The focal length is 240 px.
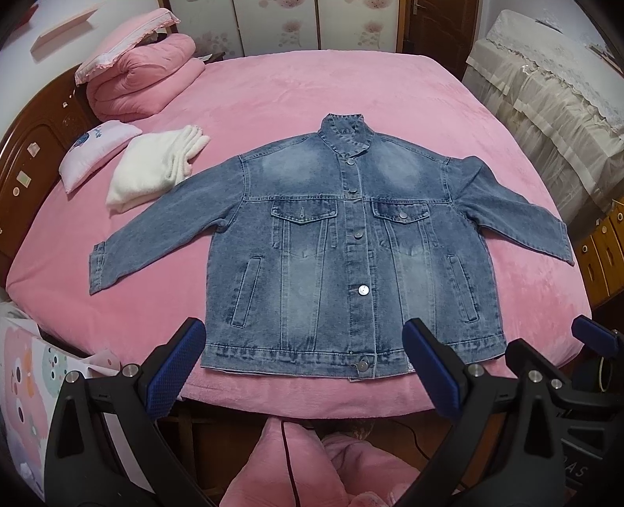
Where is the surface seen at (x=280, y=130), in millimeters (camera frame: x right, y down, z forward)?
(-99, -391, 697)

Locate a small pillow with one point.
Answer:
(95, 152)

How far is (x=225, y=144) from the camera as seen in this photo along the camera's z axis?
69.9 centimetres

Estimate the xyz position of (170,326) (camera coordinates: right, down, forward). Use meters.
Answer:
(-0.288, 0.151, 0.416)

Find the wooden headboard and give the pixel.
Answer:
[32,156]

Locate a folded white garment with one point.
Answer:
[154,168]

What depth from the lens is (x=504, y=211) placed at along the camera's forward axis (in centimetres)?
49.5

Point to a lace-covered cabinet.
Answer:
(556,101)

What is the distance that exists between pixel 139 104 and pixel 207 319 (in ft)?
4.33

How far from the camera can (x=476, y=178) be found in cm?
53.5

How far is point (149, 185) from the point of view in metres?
0.58

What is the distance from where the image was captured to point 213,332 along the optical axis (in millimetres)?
397

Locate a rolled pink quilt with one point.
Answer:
[143, 81]

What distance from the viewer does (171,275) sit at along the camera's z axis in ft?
1.55

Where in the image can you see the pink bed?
(272, 97)

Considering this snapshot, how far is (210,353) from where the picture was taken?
379 millimetres

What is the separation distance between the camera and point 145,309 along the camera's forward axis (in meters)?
0.43
